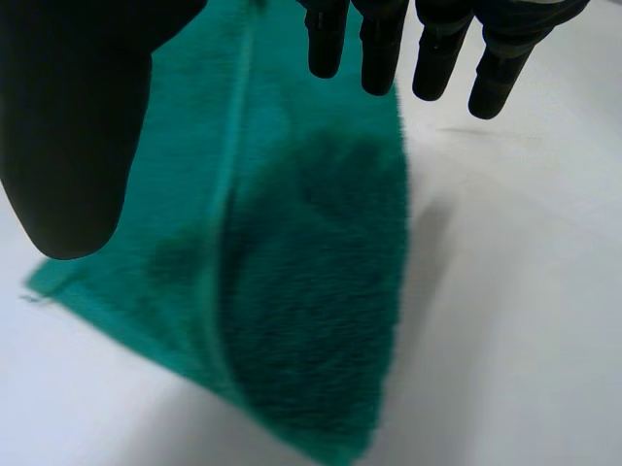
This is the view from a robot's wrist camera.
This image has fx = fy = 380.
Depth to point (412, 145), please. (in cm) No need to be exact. It's roughly 25 cm from the lens.
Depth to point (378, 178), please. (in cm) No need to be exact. It's roughly 23 cm from the lens.
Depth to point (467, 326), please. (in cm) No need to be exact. It's roughly 18 cm from the lens.
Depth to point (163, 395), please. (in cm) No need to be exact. It's roughly 16 cm from the lens.
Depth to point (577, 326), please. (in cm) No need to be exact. It's roughly 19 cm from the lens.
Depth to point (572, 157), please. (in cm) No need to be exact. It's roughly 27 cm from the lens.
